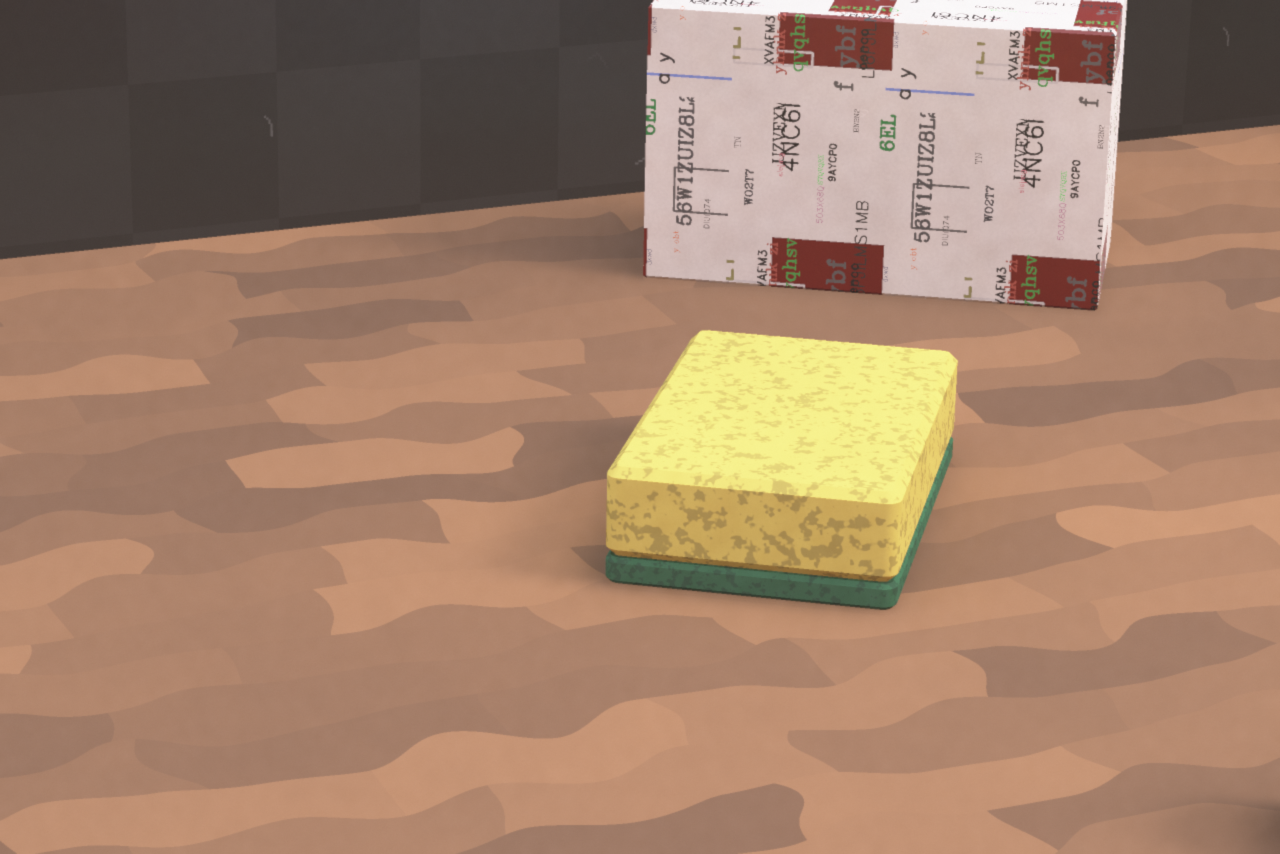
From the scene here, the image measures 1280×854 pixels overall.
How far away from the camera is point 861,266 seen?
93.8 cm

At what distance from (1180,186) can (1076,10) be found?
0.131 metres

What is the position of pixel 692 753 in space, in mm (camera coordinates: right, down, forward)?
(10, 62, 673)

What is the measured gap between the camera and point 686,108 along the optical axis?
36.70 inches

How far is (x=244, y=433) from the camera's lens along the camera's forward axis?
0.832 meters

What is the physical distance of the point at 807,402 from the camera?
2.567 feet

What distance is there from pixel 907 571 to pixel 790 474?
0.036m

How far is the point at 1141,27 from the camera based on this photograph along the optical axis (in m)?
1.213

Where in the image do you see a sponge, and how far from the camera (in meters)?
[783,470], 0.742 meters

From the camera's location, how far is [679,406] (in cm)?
77.8

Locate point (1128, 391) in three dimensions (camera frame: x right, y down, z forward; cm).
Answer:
(12.1, -0.9, 87.2)

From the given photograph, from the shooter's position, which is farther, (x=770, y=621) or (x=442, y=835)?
(x=770, y=621)

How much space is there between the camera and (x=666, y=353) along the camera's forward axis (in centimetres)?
89.3

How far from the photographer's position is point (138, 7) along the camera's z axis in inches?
41.97

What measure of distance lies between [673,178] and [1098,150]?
0.370 feet

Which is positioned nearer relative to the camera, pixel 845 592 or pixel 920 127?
pixel 845 592

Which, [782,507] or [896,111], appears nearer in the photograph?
[782,507]

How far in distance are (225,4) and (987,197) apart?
0.899 ft
